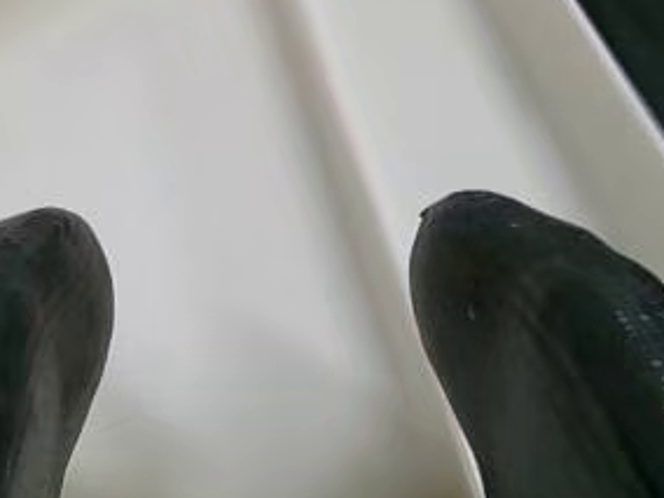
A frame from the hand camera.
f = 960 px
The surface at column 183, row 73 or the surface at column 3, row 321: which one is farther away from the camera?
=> the surface at column 183, row 73
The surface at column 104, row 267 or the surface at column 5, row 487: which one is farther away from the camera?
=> the surface at column 104, row 267
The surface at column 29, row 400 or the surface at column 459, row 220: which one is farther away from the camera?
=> the surface at column 459, row 220
